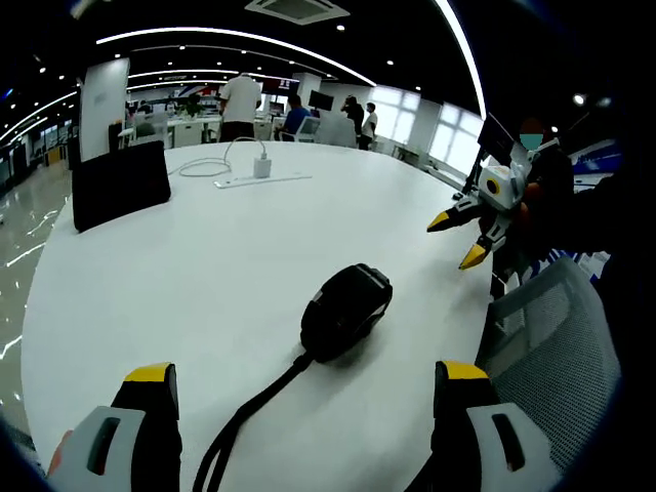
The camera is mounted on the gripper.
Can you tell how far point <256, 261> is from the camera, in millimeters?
about 287 mm
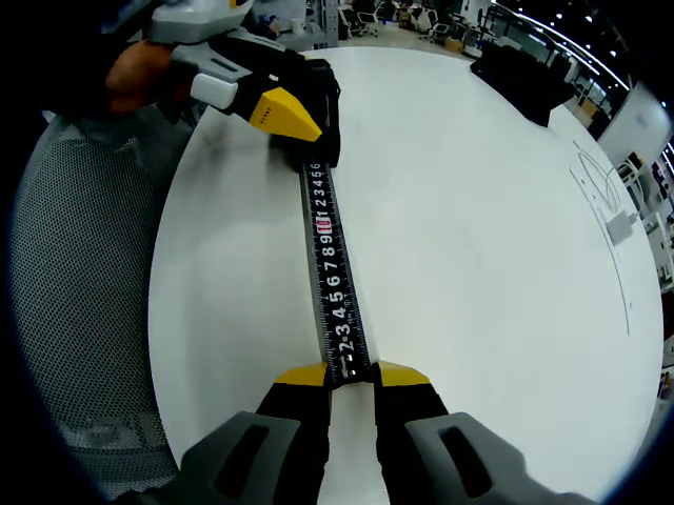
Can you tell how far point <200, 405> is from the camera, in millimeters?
about 108 mm
